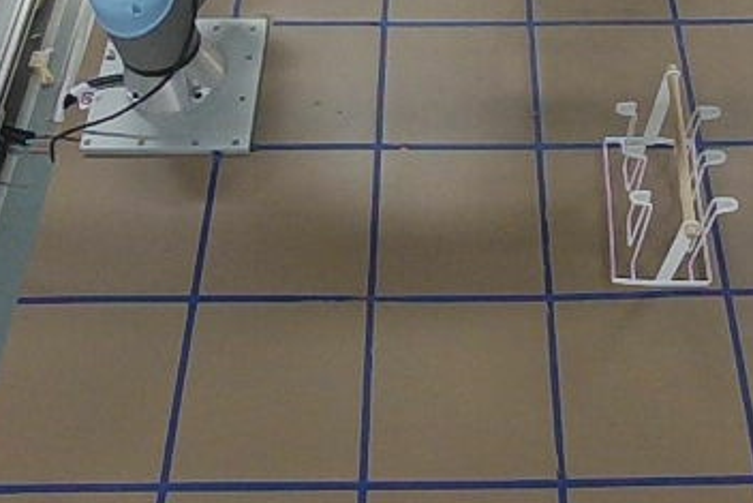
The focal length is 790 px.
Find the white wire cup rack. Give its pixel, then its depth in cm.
(662, 212), 111.8 cm
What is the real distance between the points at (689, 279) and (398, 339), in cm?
39.9
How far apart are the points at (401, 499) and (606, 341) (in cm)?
32.5
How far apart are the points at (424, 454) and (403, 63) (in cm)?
60.4
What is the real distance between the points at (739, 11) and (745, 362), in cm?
59.8
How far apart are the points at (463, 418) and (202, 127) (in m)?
0.58
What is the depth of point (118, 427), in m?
0.98
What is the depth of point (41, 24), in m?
2.26
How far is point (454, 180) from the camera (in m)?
1.15
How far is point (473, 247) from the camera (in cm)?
110.0
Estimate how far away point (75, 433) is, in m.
0.98
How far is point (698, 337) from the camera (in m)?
1.03
